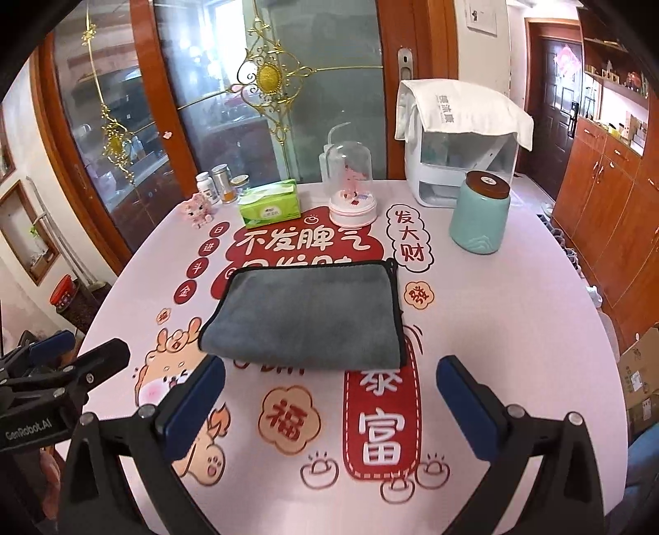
Input: What's the distance from my viewpoint to the spot at pixel (429, 291)?
Output: Around 38.9 centimeters
Input: Next: the spot at pixel (256, 409) or the spot at pixel (339, 148), which is closer to the camera?
Output: The spot at pixel (256, 409)
Input: Estimate the distance from the camera to the spot at pixel (322, 321).
Output: Around 35.7 centimeters
Input: What's the as-the-crow-flies distance from the spot at pixel (302, 318) to the spot at pixel (466, 323)?
Output: Around 25.0 centimeters
Input: What depth would a depth sensor at the camera report for the spot at pixel (302, 318)?
Output: Around 36.6 centimeters
Input: Report the depth difference of the spot at pixel (376, 119) with respect to the spot at pixel (466, 323).
Output: Around 23.4 centimeters
Input: Not the pixel distance, the real one: how far is the spot at pixel (376, 119) from the spot at pixel (256, 409)?
Output: Around 70.8 centimeters
